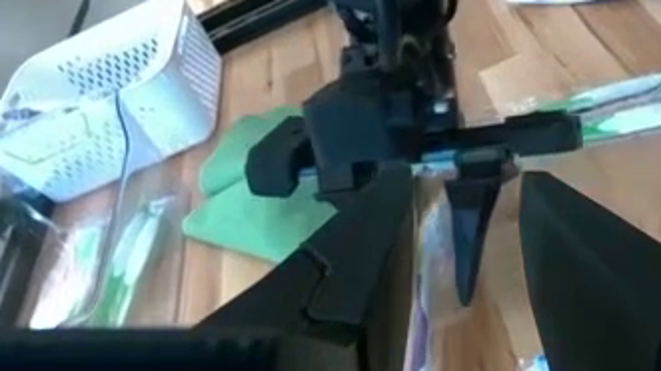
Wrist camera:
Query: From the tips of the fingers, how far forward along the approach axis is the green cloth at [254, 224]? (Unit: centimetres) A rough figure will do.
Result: About 29 cm.
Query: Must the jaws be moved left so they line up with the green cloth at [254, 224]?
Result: Yes.
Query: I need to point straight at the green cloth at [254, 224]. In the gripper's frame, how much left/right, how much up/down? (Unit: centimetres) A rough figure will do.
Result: Left 12 cm; down 18 cm.
